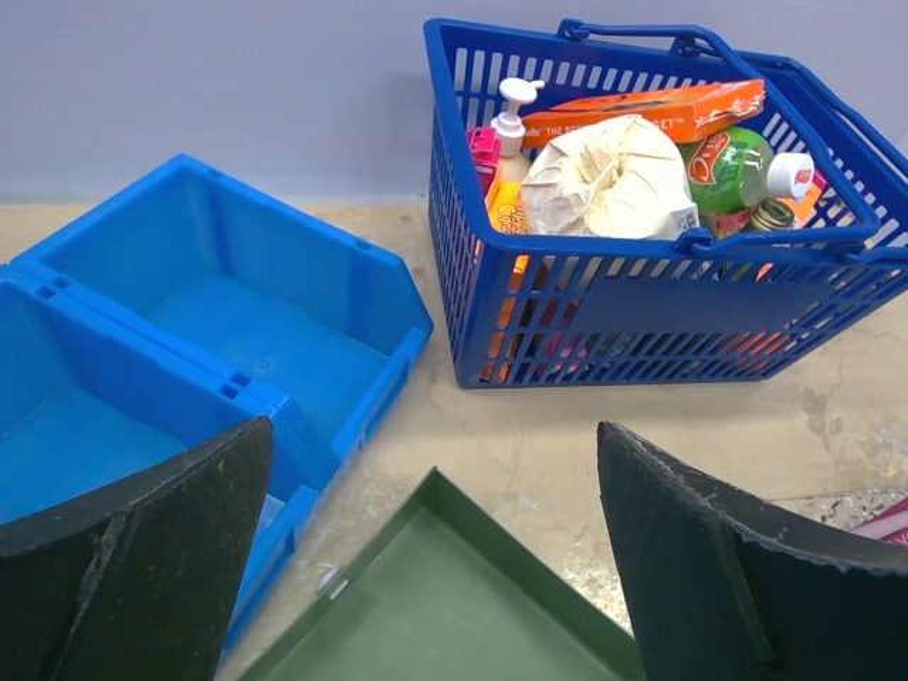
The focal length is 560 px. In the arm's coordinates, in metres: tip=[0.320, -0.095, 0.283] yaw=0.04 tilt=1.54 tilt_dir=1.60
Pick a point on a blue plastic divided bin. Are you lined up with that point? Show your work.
Blue plastic divided bin: at (213, 325)
Going straight down, the gripper lands at: (375, 649)
Offset right in the picture ≈ -0.161 m
Offset up in the picture ≈ 0.242 m
Picture right, in the arm's axes = (cos(yaw), sin(yaw)) = (cos(0.04), sin(0.04)) = (0.999, 0.040)
Picture up, in the arm's axes = (-sin(yaw), cos(yaw)) = (-0.040, 0.999)
Move = offset right × picture right + offset up × picture up = -0.161 × (0.999, 0.040) + 0.242 × (-0.040, 0.999) = (-0.171, 0.235) m
New position = tip + move = (0.320, -0.095) + (-0.171, 0.235) = (0.149, 0.140) m
Length of the move = √((-0.171)² + 0.235²) = 0.291 m
Lined up (within 0.02 m)? 0.291 ≥ 0.02, so no
